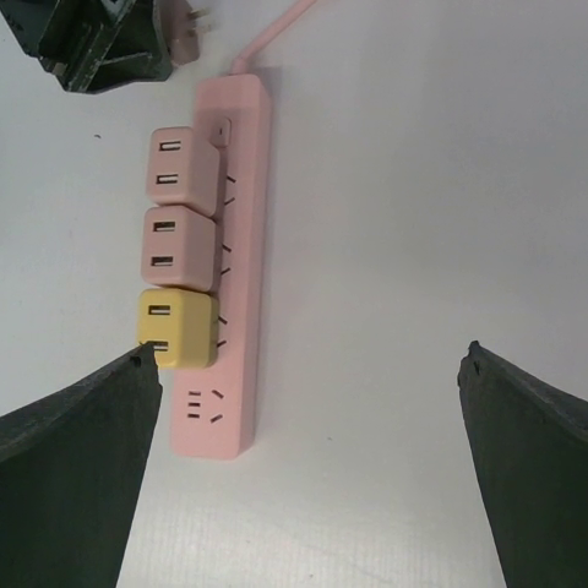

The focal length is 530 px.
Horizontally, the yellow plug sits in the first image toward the left.
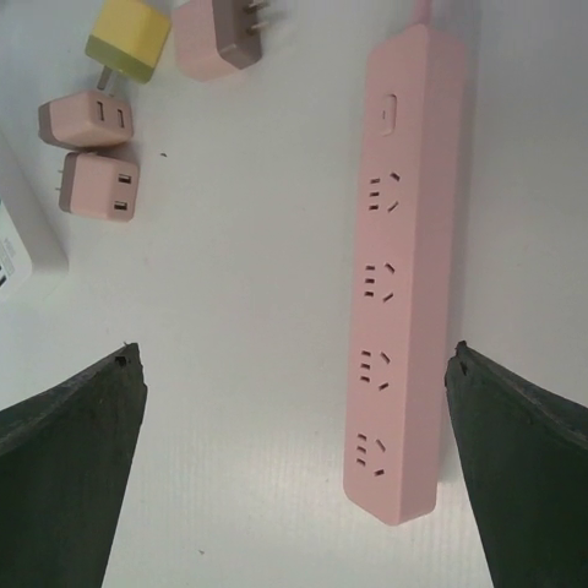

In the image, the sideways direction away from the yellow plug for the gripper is right.
